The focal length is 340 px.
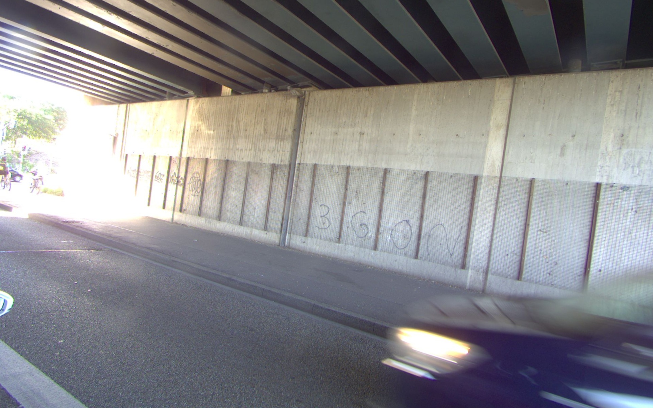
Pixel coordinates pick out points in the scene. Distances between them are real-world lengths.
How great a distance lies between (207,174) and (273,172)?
121 inches

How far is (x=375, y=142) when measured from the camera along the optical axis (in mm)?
8608

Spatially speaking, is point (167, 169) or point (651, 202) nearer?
point (651, 202)

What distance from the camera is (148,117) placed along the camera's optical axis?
14.0 metres

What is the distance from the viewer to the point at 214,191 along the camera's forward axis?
11680 millimetres

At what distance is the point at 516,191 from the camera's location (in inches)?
272

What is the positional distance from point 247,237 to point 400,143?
18.1ft

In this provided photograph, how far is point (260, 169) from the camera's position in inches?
417

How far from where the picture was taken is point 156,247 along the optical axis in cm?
779

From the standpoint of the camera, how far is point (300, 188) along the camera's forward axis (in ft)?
31.9

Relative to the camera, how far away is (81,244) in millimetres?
7841

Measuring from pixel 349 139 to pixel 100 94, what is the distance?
13709 millimetres

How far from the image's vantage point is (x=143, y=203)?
13.8m

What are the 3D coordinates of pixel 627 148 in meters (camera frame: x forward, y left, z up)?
(6.07, -5.42, 1.14)

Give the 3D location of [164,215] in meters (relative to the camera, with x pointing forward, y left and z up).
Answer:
(13.04, 6.34, -0.10)

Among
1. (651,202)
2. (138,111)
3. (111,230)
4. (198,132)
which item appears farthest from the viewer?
(138,111)

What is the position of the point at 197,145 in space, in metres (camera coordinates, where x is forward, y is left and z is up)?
(12.27, 4.79, 2.38)

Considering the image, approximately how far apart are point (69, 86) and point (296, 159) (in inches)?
506

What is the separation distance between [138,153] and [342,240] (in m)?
10.4

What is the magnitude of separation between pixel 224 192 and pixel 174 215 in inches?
113

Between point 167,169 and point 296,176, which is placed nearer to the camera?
point 296,176

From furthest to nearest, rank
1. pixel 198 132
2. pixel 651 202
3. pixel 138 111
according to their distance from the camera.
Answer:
pixel 138 111 > pixel 198 132 > pixel 651 202

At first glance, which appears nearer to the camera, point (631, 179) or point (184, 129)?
point (631, 179)
